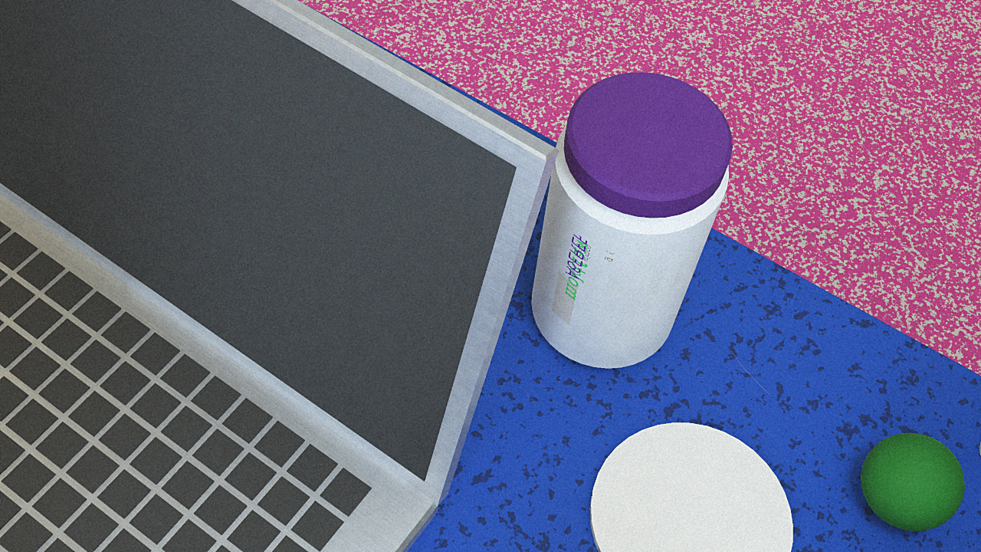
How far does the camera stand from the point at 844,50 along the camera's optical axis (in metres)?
1.81

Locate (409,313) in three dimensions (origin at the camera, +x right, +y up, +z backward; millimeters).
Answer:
(-31, -14, -408)

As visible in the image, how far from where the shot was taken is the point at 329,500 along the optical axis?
463 mm

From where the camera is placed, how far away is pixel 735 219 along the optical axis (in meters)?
1.61

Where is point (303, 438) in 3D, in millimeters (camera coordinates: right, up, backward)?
(-84, -73, -479)

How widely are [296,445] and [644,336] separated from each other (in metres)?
0.17

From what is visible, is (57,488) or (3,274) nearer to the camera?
(57,488)

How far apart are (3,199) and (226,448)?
185mm

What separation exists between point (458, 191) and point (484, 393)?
171mm

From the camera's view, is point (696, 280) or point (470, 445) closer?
point (470, 445)

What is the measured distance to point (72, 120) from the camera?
0.47 meters

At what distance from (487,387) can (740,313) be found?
0.14 metres

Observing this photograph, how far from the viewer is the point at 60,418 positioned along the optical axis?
47.8 centimetres

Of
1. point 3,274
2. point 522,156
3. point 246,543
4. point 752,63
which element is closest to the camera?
point 522,156

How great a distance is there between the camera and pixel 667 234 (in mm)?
419

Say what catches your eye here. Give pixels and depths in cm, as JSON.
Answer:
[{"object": "jar", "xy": [628, 216], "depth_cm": 41.6}]

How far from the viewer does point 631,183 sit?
40.5 cm

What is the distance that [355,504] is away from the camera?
0.46 metres
